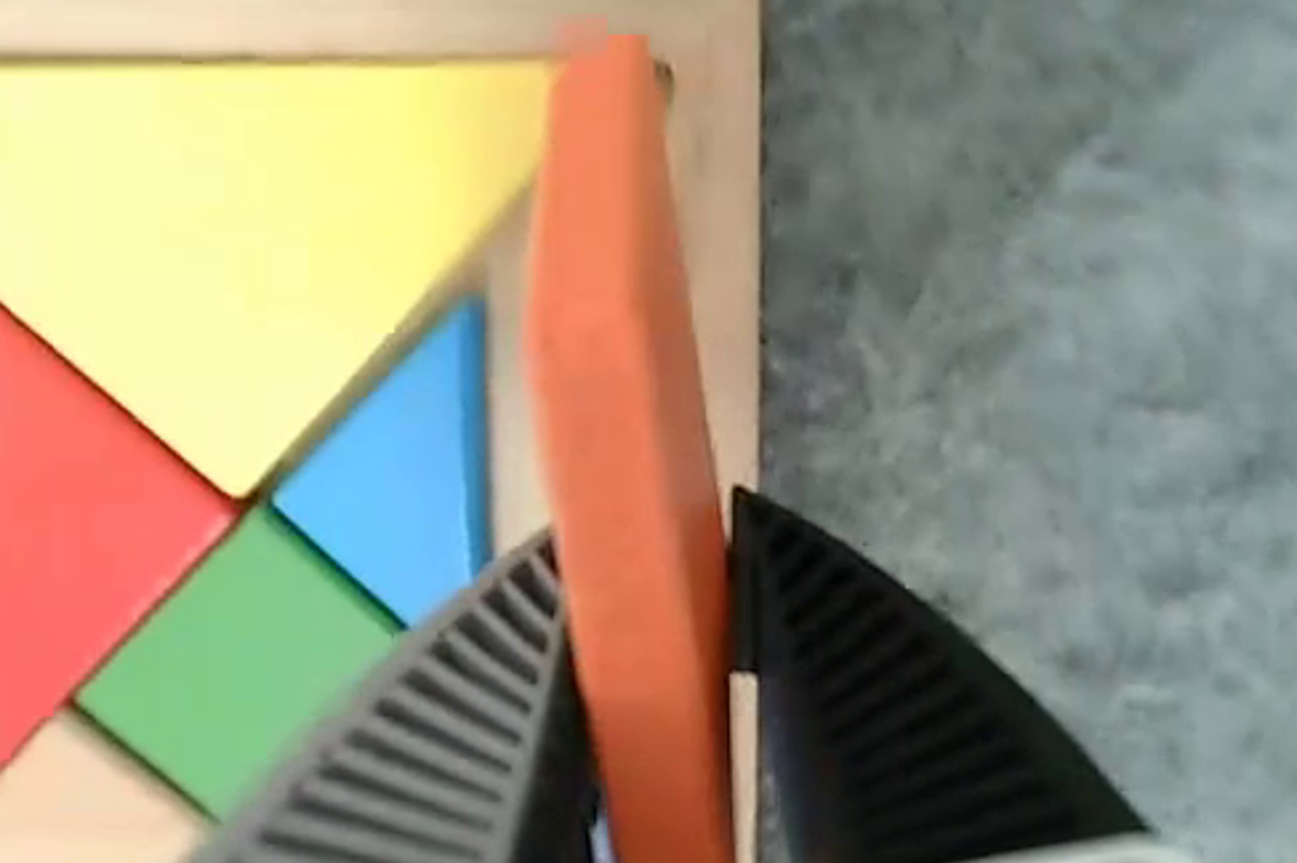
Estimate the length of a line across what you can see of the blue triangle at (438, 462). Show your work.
True size ≈ 1.9 cm
Edge pixels: (368, 395), (485, 508)
Apparent size = √((485 - 368)² + (508 - 395)²) = 163 px
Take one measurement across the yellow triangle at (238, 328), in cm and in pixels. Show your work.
True size ≈ 4.9 cm
Edge pixels: (237, 63), (240, 497)
Apparent size = √((240 - 237)² + (497 - 63)²) = 434 px
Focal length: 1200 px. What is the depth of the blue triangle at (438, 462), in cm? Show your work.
Depth = focal length × true size / apparent size = 1200 × 1.9 / 163 = 14.0 cm
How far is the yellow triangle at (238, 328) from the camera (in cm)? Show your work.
Depth = focal length × true size / apparent size = 1200 × 4.9 / 434 = 13.5 cm
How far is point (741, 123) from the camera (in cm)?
13.7
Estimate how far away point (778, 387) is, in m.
0.150
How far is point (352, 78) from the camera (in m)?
0.131
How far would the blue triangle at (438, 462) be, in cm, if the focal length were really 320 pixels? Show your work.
Depth = focal length × true size / apparent size = 320 × 1.9 / 163 = 3.7 cm
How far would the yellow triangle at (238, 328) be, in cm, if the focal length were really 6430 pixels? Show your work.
Depth = focal length × true size / apparent size = 6430 × 4.9 / 434 = 72.6 cm
